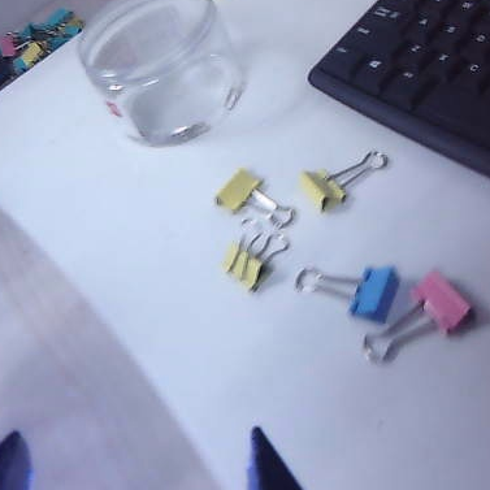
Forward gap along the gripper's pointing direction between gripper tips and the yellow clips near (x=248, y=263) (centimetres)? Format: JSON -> {"answer_cm": 19.6}
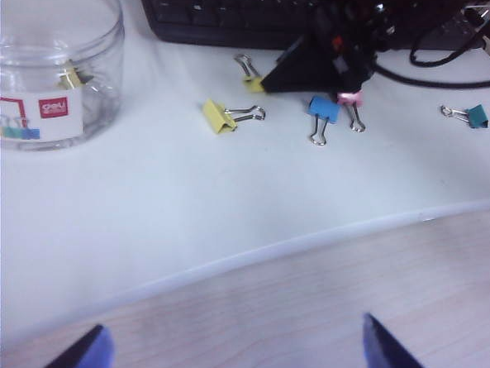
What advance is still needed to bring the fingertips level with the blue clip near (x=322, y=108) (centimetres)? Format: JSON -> {"answer_cm": 24.6}
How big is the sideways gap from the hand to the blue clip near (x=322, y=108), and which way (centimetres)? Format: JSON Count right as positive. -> {"right_cm": 5.1}
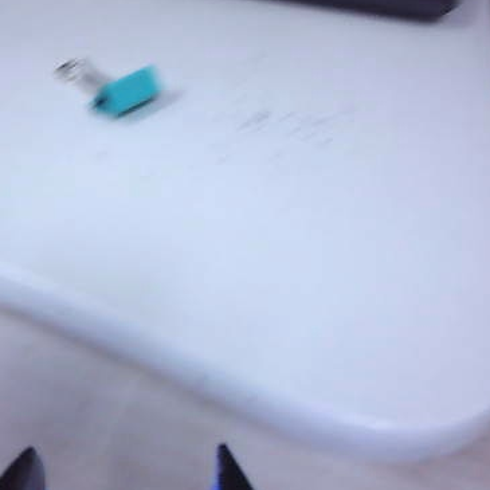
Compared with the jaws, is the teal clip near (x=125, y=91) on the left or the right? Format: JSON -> {"answer": "left"}
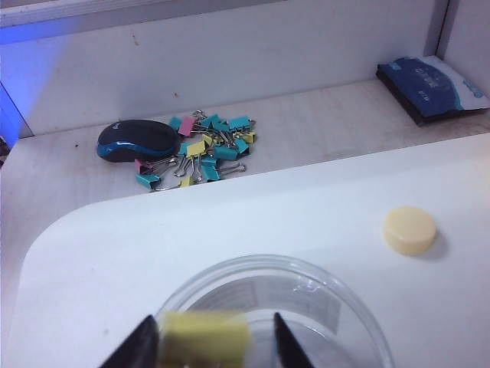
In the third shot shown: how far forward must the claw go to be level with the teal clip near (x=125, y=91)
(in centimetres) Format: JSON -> {"answer_cm": 16.9}
